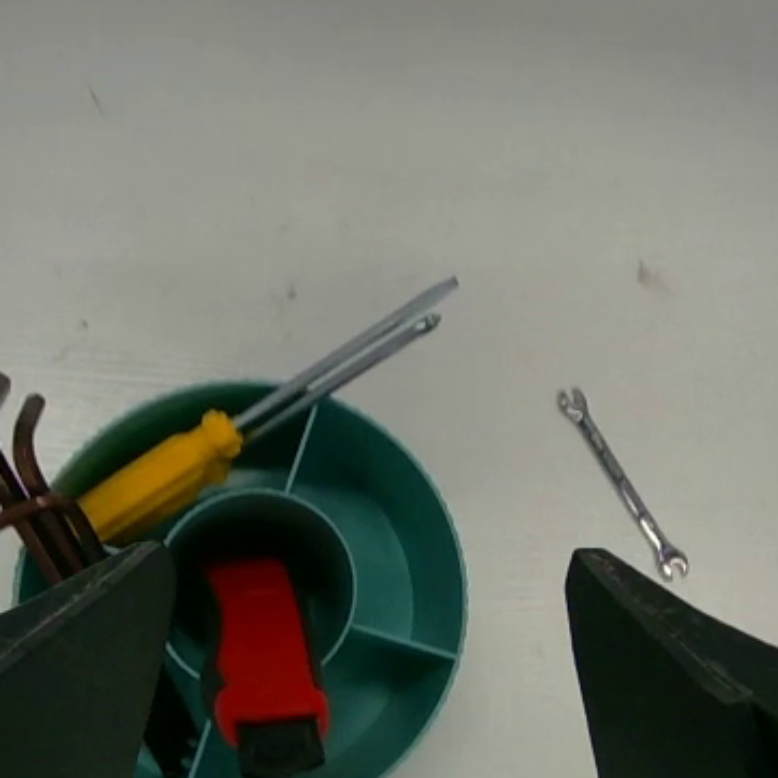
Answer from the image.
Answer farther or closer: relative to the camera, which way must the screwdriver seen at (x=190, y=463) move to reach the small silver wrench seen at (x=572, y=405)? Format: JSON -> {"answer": "farther"}
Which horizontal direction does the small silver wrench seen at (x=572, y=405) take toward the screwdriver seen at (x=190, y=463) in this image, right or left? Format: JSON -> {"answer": "left"}
